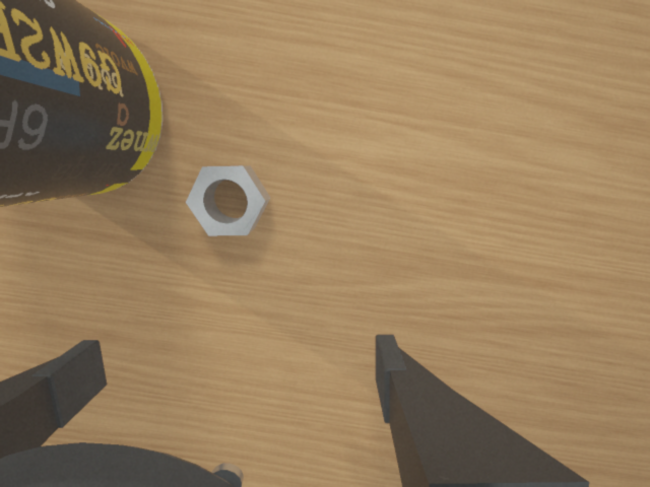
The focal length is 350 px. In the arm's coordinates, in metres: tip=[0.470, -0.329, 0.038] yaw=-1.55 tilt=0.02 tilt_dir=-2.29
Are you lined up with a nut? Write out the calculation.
Nut: at (208, 205)
Spot straight below the gripper: (257, 318)
Gap right in the image ≈ -0.013 m
Gap up in the image ≈ 0.051 m
Image right, in the arm's axes = (cos(yaw), sin(yaw)) = (cos(-1.55), sin(-1.55)) = (0.021, -1.000)
Image up, in the arm's axes = (-sin(yaw), cos(yaw)) = (1.000, 0.021)
Move = gap right · image right + gap up · image up = -0.013 · (0.021, -1.000) + 0.051 · (1.000, 0.021) = (0.051, 0.014) m
Target = tip + move = (0.470, -0.329) + (0.051, 0.014) = (0.521, -0.315) m
Distance to move = √(0.051² + 0.014²) = 0.053 m
Lined up (within 0.02 m)? 0.053 ≥ 0.02, so no
